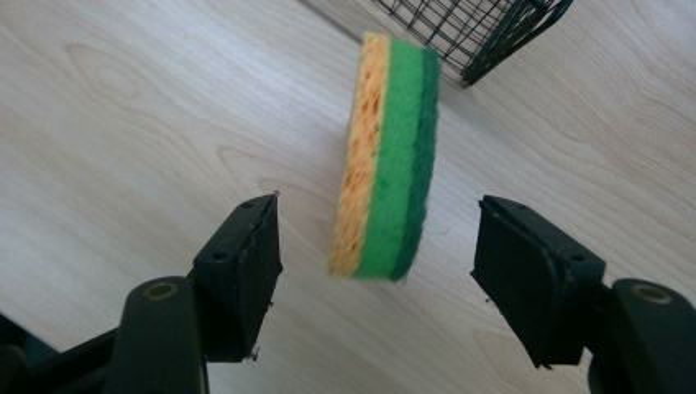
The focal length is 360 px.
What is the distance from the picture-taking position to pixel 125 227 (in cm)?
19.0

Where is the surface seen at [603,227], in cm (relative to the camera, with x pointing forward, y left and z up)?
(21.1, -15.2, -1.8)

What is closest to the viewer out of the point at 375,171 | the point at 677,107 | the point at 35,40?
the point at 375,171

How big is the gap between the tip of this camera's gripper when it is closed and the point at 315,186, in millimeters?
91

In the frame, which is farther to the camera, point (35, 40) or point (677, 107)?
point (677, 107)

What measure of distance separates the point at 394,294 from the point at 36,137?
0.210 meters

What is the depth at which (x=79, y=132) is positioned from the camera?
7.47 inches

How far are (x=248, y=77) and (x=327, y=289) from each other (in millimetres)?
125

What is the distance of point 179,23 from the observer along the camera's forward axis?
0.195 meters

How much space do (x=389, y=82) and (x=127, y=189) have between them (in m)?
0.159

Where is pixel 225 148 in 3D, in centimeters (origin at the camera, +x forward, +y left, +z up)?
(19.5, 6.7, 2.6)

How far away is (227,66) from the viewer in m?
0.197

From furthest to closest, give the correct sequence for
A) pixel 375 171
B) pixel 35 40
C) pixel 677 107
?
pixel 677 107
pixel 35 40
pixel 375 171

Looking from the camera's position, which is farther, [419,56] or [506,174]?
[506,174]

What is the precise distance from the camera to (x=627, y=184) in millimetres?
213

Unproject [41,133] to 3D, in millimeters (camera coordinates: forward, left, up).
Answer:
(188, 162, 33)

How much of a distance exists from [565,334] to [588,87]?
19.9 cm

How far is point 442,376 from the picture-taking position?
20.0 centimetres

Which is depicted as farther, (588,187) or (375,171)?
(588,187)

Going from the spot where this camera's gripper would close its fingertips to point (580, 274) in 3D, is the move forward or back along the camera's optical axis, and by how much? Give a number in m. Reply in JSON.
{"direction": "back", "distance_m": 0.046}

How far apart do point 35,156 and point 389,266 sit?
200 mm

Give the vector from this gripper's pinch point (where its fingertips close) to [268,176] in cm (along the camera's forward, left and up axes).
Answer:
(8.4, 5.2, 1.8)

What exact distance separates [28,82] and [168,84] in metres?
0.072

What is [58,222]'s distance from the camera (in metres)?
0.187

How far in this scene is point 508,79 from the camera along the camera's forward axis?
21.0cm

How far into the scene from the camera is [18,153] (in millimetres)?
187

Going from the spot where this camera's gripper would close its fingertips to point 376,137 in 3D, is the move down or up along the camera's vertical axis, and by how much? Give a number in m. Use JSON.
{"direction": "up", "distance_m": 0.024}
